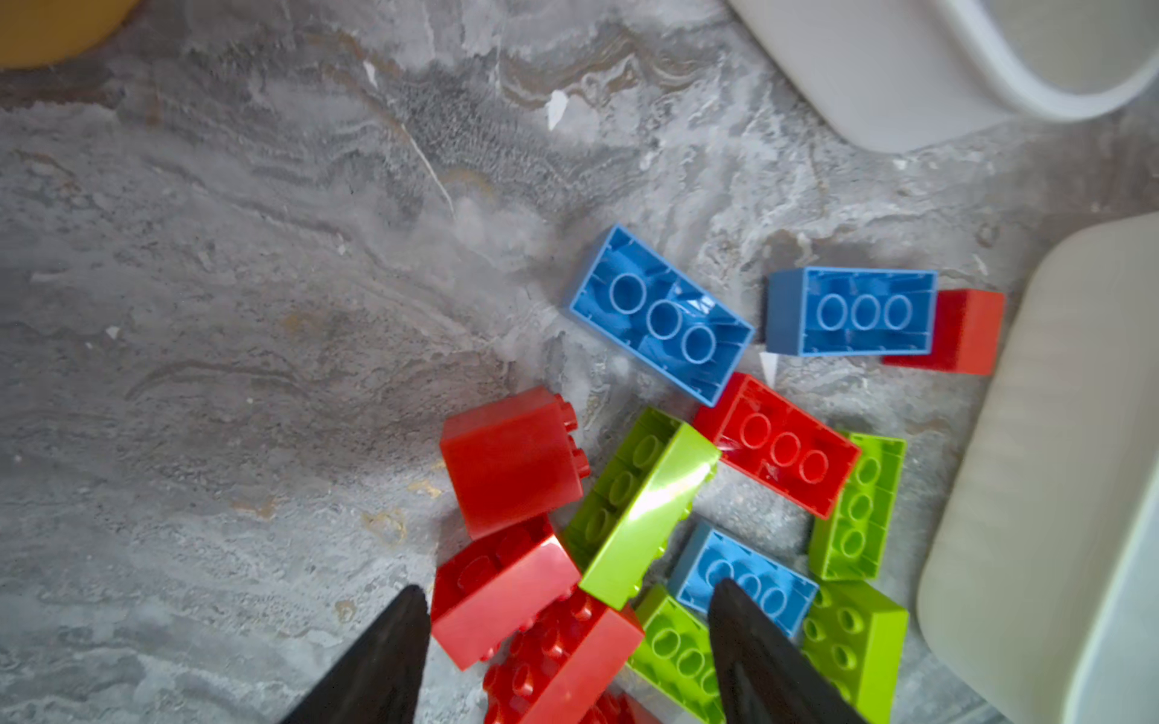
Which way the white container at pixel (1040, 579) moves to reach the red lego at pixel (774, 443), left or right in the image: left.
Moving the white container at pixel (1040, 579) over to the on-edge blue brick at pixel (714, 559) requires a horizontal shift in the frame to the left.
the on-screen vertical direction for getting the white container at pixel (1040, 579) to the red lego at pixel (774, 443) is up
The vertical direction in the picture that takes the red lego at pixel (774, 443) to the on-edge blue brick at pixel (714, 559) is down.
